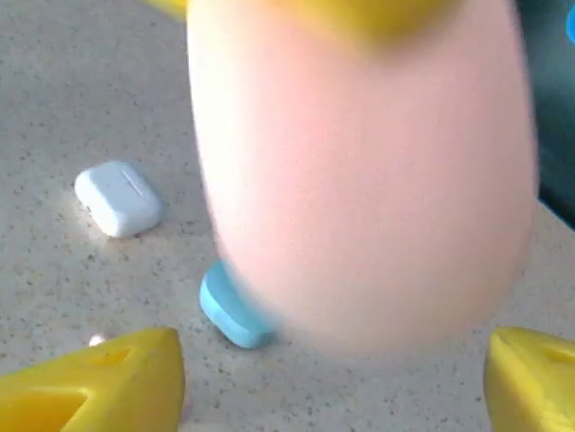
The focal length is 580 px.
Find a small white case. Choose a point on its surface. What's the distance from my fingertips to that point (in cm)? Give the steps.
Where the fingertips would meet: pixel (334, 357), depth ≈ 9.3 cm
Small white case: pixel (120, 201), depth ≈ 38.2 cm
Forward = object depth − fingertip depth = 38.2 − 9.3 = 28.9 cm
Right of the fingertips ≈ -13.8 cm
Down from the fingertips ≈ 0.3 cm
Straight-line distance = √(forward² + right² + down²) = √(28.9² + (-13.8)² + 0.3²) = 32.0 cm
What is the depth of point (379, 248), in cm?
6.5
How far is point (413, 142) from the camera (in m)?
0.064
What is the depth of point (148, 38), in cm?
56.4
